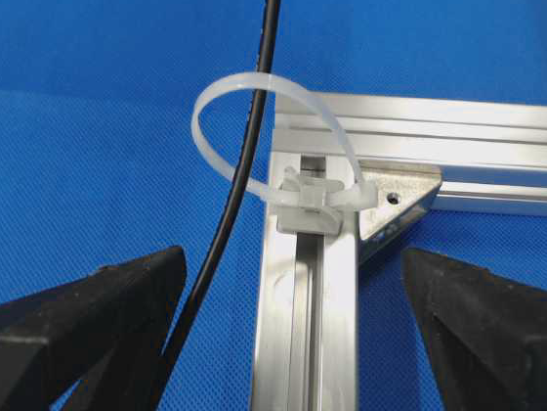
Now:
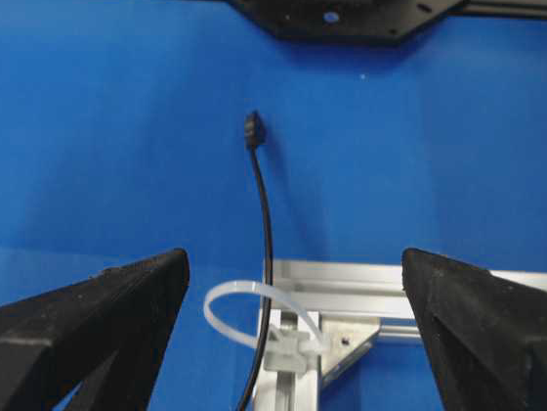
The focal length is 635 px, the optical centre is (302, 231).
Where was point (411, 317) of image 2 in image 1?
[487, 166]
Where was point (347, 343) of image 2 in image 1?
[395, 202]
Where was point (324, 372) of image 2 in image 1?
[364, 238]
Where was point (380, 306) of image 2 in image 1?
[442, 152]
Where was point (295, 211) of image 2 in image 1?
[316, 49]
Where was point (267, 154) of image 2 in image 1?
out of view
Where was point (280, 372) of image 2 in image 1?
[302, 234]
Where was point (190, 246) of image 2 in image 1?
[176, 88]
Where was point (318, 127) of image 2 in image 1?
out of view
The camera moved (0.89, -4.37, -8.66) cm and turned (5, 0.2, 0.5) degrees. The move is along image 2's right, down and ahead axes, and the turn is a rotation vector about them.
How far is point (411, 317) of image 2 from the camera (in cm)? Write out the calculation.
Match in image 1: (487, 166)
Lens distortion: small
Without the rotation = (487, 166) rotated by (-5, -0.2, -0.5) degrees = (483, 220)
Disparity in y = 220 - 317 = -97 px
Pixels from centre = 220 - 231 = -11 px
Depth = (focal length * move down - pixels from centre * move ahead) / disparity = (635 * (-4.37) - (-11) * (-8.66)) / (-97) = (-2774.95 - 95.26) / (-97) = -2870.21 / (-97) = 29.6 cm
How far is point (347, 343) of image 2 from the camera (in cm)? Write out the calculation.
Match in image 1: (395, 202)
Lens distortion: small
Without the rotation = (395, 202) rotated by (-5, -0.2, -0.5) degrees = (393, 257)
Disparity in y = 257 - 343 = -86 px
Pixels from centre = 257 - 231 = 26 px
Depth = (focal length * move down - pixels from centre * move ahead) / disparity = (635 * (-4.37) - 26 * (-8.66)) / (-86) = (-2774.95 - (-225.16)) / (-86) = -2549.79 / (-86) = 29.6 cm
